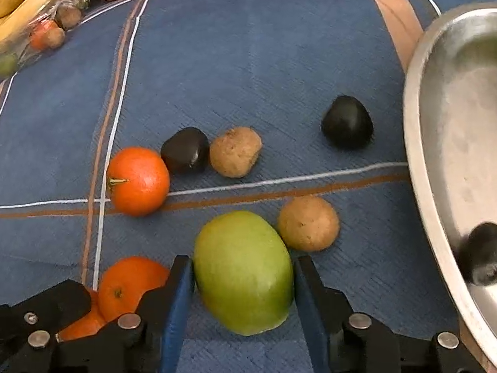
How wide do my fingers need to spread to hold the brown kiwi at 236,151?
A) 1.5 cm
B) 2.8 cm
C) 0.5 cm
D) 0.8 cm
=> B) 2.8 cm
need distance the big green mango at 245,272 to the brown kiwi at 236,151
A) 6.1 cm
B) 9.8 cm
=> A) 6.1 cm
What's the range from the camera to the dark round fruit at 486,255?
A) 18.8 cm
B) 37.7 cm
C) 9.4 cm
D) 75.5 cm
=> C) 9.4 cm
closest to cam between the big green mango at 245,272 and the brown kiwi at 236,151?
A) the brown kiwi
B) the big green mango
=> B) the big green mango
